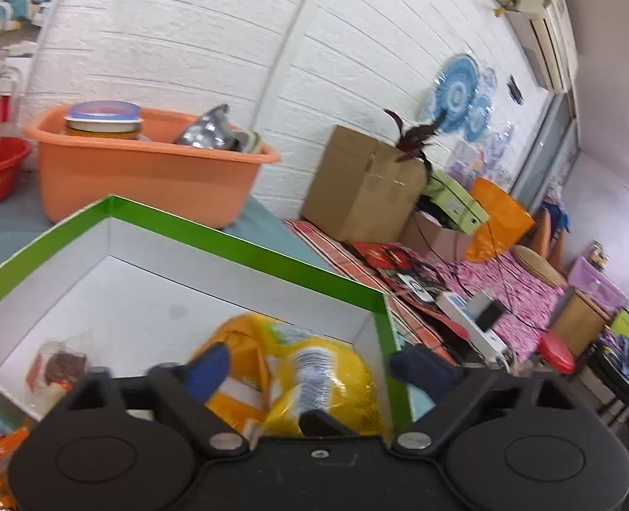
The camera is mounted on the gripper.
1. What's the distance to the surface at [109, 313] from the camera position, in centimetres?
22.1 centimetres.
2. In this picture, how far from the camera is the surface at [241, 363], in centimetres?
20.8 centimetres.
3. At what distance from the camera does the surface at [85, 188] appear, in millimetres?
258 millimetres.
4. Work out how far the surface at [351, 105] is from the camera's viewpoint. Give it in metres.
0.712 metres.
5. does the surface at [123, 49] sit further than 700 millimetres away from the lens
Nope.
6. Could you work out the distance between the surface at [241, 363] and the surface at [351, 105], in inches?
26.9 inches.
